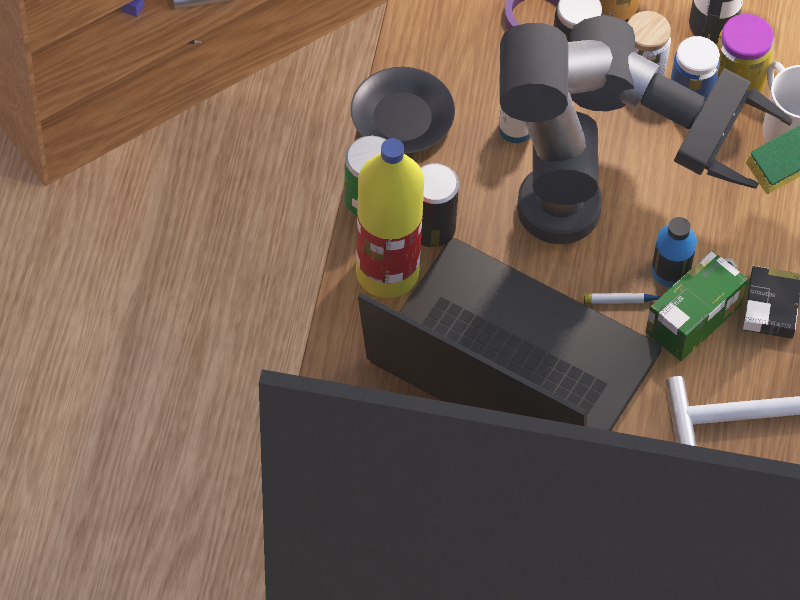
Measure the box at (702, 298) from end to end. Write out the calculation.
Actual size ≈ 14.5 cm
Edges: (657, 341), (735, 269)
Size in pixels = √((735 - 657)² + (341 - 269)²) = 106 px
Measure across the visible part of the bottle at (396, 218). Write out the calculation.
Actual size ≈ 8.6 cm
Edges: (357, 217), (421, 219)
Size in pixels = √((421 - 357)² + (219 - 217)²) = 64 px
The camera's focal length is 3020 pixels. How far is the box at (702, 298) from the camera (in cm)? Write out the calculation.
Distance from the camera = focal length × actual size / size in pixels = 3020 × 14.5 / 106 = 413.1 cm
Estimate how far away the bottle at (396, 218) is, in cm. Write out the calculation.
Distance from the camera = focal length × actual size / size in pixels = 3020 × 8.6 / 64 = 405.8 cm
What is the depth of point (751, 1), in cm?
446.9
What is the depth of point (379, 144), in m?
4.19
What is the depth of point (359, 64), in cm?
554.5
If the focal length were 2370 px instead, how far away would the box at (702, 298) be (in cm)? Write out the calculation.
Distance from the camera = focal length × actual size / size in pixels = 2370 × 14.5 / 106 = 324.2 cm
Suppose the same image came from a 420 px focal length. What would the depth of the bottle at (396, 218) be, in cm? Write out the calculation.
Distance from the camera = focal length × actual size / size in pixels = 420 × 8.6 / 64 = 56.4 cm
